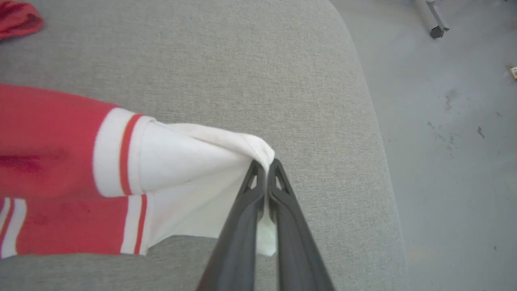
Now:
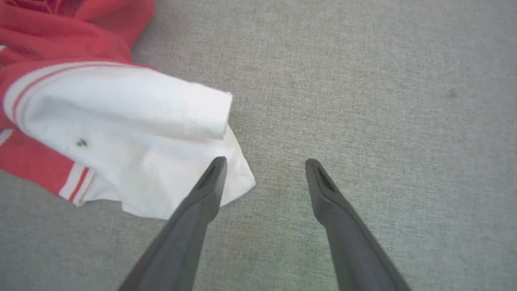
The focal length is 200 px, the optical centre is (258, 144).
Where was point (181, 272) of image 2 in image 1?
on the gripper
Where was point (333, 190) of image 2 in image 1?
on the gripper
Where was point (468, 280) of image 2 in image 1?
out of view
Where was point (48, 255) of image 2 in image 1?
out of view
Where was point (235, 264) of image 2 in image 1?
out of view
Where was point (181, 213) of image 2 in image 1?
on the gripper
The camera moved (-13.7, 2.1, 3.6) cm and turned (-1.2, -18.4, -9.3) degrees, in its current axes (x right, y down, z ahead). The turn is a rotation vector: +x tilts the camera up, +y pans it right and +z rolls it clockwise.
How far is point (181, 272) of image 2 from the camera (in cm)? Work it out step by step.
Match in image 1: it moves with the camera, so can't triangulate
Depth ≈ 5.5 cm
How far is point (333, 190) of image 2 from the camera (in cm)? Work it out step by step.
Match in image 1: it moves with the camera, so can't triangulate
Depth ≈ 8.4 cm
